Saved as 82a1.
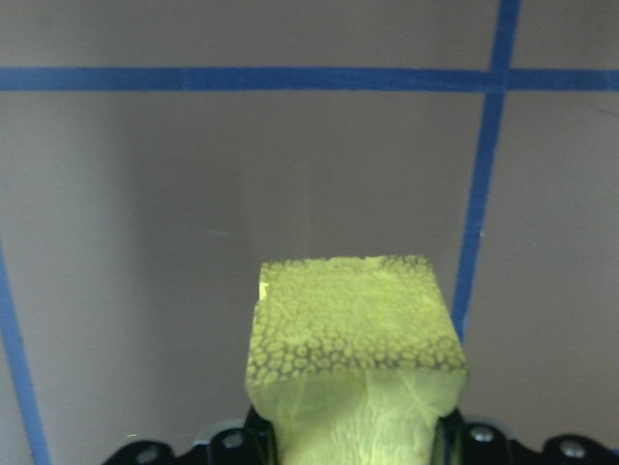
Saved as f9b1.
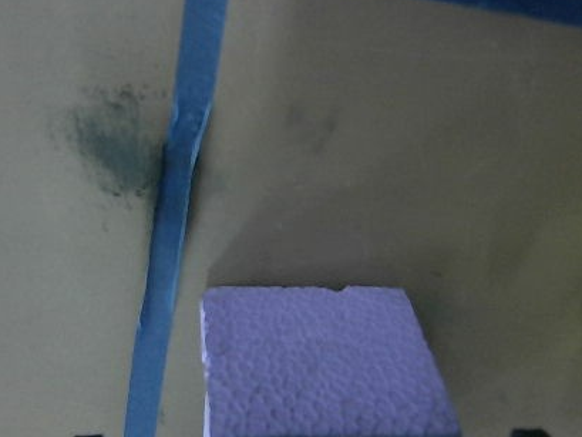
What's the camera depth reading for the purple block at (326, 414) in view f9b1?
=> Around 148 millimetres.
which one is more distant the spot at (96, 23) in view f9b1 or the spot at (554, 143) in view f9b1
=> The spot at (554, 143) in view f9b1.
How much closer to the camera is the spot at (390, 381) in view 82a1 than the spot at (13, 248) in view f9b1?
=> 61 millimetres.
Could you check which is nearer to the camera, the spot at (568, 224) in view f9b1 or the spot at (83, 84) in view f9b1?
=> The spot at (83, 84) in view f9b1.
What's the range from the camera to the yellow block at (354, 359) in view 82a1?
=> Around 122 millimetres.
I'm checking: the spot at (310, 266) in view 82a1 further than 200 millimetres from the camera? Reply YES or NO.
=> NO.
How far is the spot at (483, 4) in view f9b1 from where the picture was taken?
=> Around 160 millimetres.
